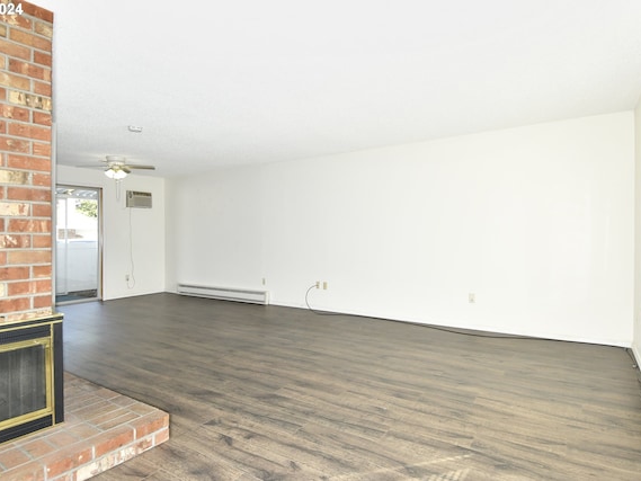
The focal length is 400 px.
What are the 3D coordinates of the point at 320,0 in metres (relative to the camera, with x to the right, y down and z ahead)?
(0.00, -1.25, 2.09)

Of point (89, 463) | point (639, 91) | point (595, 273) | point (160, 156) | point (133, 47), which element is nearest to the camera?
point (89, 463)

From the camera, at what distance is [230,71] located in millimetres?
2996

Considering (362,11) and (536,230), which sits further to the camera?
(536,230)

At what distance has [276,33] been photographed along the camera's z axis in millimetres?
2433

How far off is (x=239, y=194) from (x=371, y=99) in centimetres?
416

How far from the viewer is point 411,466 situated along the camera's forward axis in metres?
2.03

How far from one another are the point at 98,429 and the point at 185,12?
2296 millimetres

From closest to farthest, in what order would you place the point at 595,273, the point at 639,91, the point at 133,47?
the point at 133,47 < the point at 639,91 < the point at 595,273

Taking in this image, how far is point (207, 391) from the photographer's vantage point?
3066 millimetres

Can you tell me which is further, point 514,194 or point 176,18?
point 514,194

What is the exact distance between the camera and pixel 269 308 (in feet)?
21.5

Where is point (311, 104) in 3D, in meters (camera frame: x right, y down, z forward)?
(-0.08, -1.26, 3.73)

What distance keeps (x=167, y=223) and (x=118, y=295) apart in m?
1.70

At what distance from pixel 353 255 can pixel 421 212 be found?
1221mm

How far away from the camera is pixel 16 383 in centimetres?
209

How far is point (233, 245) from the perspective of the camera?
7.40 m

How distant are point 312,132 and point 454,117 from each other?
1.60 meters

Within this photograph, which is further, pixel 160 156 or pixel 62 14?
pixel 160 156

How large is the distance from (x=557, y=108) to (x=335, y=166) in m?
3.04

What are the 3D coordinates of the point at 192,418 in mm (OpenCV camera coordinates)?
(-824, 1145, 2618)

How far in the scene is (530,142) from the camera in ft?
14.8

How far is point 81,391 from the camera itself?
2.72 metres
